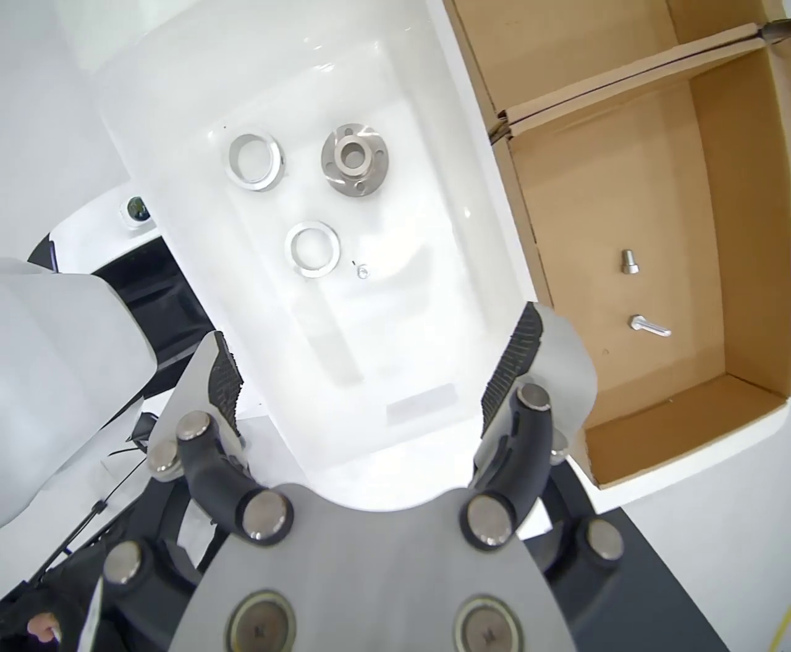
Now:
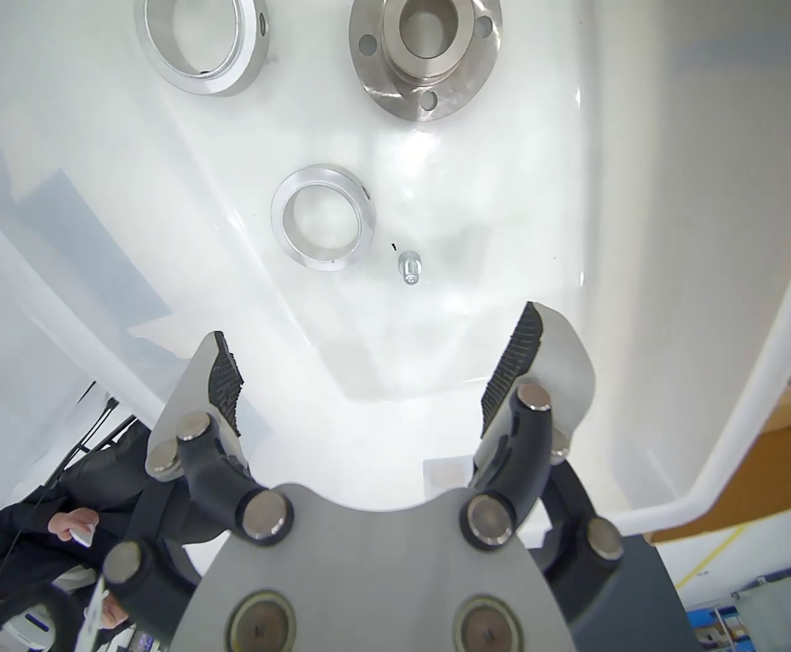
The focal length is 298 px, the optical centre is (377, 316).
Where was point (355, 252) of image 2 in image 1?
[331, 265]
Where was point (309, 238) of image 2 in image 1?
[304, 262]
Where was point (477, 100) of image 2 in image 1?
[385, 184]
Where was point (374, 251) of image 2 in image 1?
[342, 264]
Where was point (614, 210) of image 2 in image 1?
[472, 230]
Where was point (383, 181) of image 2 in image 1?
[344, 227]
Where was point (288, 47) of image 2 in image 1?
[294, 169]
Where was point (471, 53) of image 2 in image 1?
[376, 164]
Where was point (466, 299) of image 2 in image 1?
[402, 293]
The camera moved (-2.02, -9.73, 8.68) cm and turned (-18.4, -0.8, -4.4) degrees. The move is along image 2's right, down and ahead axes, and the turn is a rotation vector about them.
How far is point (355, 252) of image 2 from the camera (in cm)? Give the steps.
In image 1: (331, 265)
Lens distortion: small
With the camera's turn undone = (331, 265) rotated by (18.4, 0.8, 4.4) degrees = (339, 153)
Parallax in y = 153 − 252 = -99 px
Pixels from centre = 153 − 316 = -163 px
Depth = (focal length × move down − pixels from centre × move ahead) ÷ parallax = (298 × (-9.73) − (-163) × 8.68) ÷ (-99) = (-2899.54 − (-1414.84)) ÷ (-99) = -1484.7 ÷ (-99) = 15.0 cm
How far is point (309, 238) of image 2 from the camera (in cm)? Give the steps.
In image 1: (304, 262)
Lens distortion: small
With the camera's turn undone = (304, 262) rotated by (18.4, 0.8, 4.4) degrees = (308, 147)
Parallax in y = 147 − 238 = -91 px
Pixels from centre = 147 − 316 = -169 px
Depth = (focal length × move down − pixels from centre × move ahead) ÷ parallax = (298 × (-9.73) − (-169) × 8.68) ÷ (-91) = (-2899.54 − (-1466.92)) ÷ (-91) = -1432.62 ÷ (-91) = 15.7 cm
